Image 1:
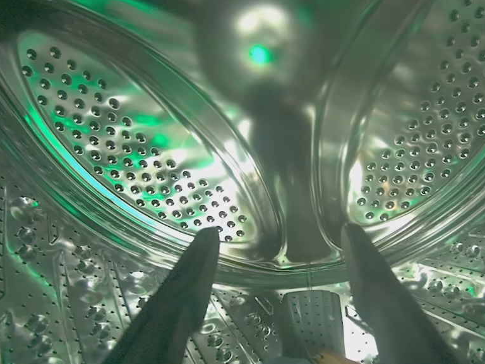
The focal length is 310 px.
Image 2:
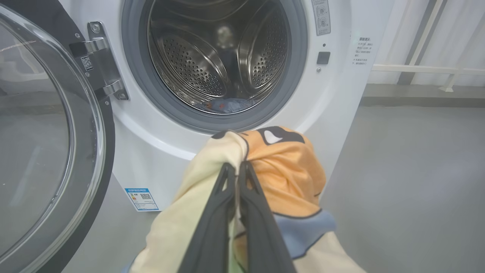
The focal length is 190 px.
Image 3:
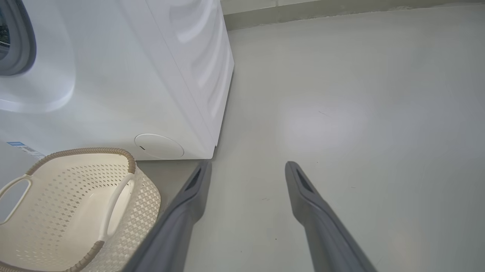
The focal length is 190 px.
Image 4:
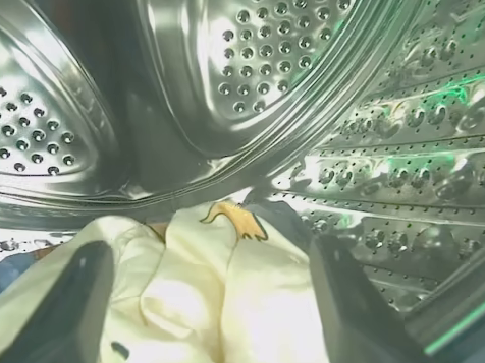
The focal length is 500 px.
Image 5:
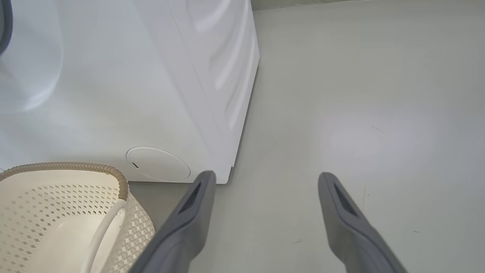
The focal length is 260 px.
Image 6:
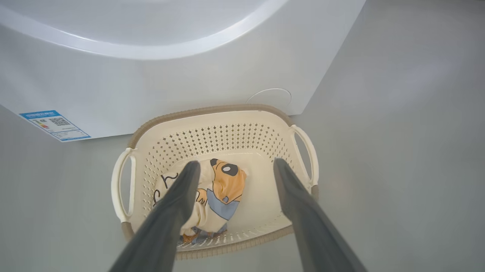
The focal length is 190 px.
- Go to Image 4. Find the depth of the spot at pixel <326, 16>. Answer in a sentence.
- The camera is 34.4 centimetres from the spot at pixel <326, 16>.
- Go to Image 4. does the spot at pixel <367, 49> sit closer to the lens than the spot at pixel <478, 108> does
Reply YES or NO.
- NO
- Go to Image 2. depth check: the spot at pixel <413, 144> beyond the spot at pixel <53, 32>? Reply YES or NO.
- YES
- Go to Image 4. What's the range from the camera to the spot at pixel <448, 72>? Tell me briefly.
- 29.5 centimetres, roughly.
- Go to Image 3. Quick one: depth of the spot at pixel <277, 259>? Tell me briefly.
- Depth: 30.7 centimetres.
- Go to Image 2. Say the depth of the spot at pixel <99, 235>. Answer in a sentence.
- The depth is 50.5 centimetres.
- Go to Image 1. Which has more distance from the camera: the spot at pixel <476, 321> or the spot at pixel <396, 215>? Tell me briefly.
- Looks like the spot at pixel <396, 215>.
